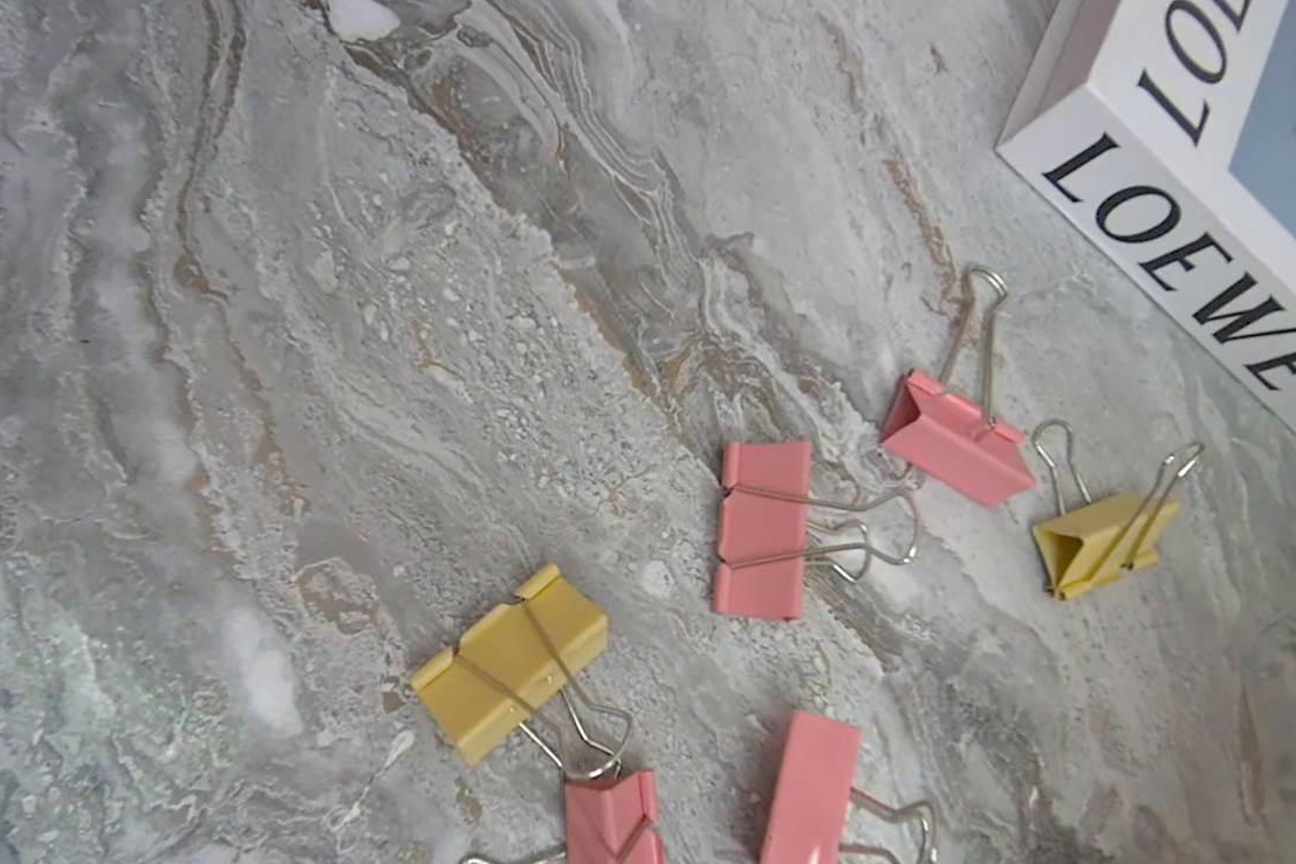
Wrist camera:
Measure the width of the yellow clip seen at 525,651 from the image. around 2.8 cm
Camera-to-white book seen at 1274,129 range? around 29.1 cm
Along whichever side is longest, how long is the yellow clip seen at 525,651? around 4.9 cm
